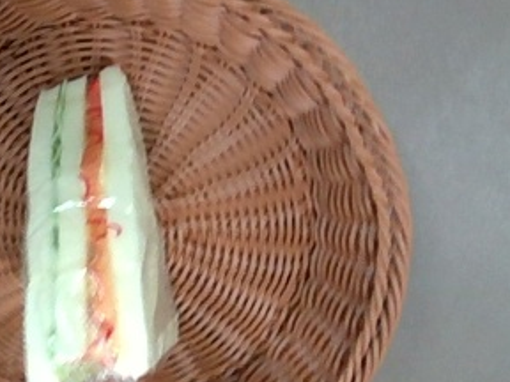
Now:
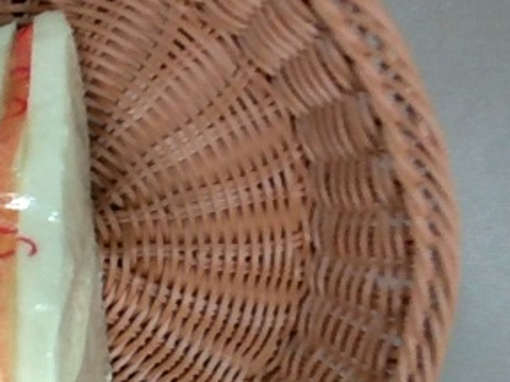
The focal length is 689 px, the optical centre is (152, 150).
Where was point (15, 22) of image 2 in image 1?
[85, 74]
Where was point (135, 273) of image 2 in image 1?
[187, 241]
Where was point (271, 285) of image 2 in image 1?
[287, 242]
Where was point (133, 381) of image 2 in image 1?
[193, 319]
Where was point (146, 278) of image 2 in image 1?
[195, 244]
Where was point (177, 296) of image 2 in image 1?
[219, 255]
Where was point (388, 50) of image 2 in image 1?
[344, 74]
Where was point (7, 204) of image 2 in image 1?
[98, 204]
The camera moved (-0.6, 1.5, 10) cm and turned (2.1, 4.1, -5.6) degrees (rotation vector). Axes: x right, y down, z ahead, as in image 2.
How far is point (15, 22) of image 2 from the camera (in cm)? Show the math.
In image 1: (85, 74)
Lens distortion: small
Without the rotation = (85, 74) rotated by (-2.1, -4.1, 5.6) degrees = (42, 90)
Disparity in y = 90 - 22 = 68 px
Pixels from centre = 90 - 150 = -60 px
Depth = (focal length · move down - pixels from centre · move ahead) / disparity = (689 · 1.5 - (-60) · 10) / 68 = (1033.5 - (-600)) / 68 = 1633.5 / 68 = 24.0 cm
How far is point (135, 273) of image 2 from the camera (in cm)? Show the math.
In image 1: (187, 241)
Lens distortion: small
Without the rotation = (187, 241) rotated by (-2.1, -4.1, 5.6) degrees = (127, 267)
Disparity in x = 127 - 135 = -8 px, too small to triangulate
Estimated depth ≈ 26.3 cm
